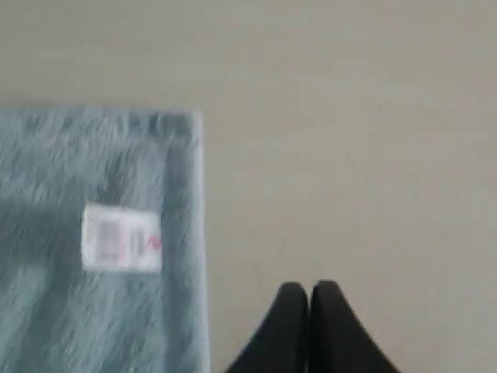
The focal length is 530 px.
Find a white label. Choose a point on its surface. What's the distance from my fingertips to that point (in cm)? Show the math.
Where the fingertips would meet: at (311, 319), depth ≈ 12.0 cm
White label: at (120, 238), depth ≈ 27.8 cm
Forward = object depth − fingertip depth = 27.8 − 12.0 = 15.8 cm
Right of the fingertips ≈ -10.0 cm
Down from the fingertips ≈ -0.1 cm
Total distance = √(forward² + right² + down²) = √(15.8² + (-10.0)² + (-0.1)²) = 18.7 cm
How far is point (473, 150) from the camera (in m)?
0.385
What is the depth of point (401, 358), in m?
0.315
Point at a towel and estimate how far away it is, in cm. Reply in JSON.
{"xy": [90, 357], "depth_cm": 25.6}
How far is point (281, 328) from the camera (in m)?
0.093
